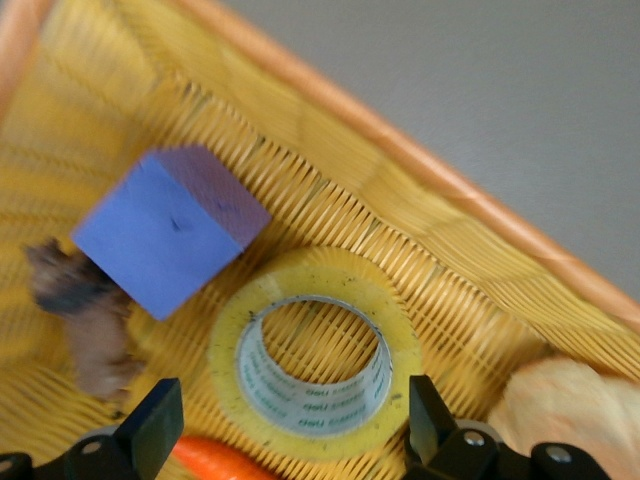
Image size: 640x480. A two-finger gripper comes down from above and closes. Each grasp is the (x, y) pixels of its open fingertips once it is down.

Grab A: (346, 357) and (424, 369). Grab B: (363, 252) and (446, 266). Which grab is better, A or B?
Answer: A

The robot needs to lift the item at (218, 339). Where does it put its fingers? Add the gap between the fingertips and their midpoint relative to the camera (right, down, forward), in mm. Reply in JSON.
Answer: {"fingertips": [[207, 321], [275, 335]], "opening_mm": 41, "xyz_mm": [-48, 51, 229]}

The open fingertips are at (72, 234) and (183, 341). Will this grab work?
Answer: No

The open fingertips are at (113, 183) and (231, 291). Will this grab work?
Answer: Yes

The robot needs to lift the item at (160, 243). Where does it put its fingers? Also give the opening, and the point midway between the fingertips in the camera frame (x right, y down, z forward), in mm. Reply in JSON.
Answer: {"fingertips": [[126, 170], [229, 294]], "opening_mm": 86, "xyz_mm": [-78, -4, 209]}

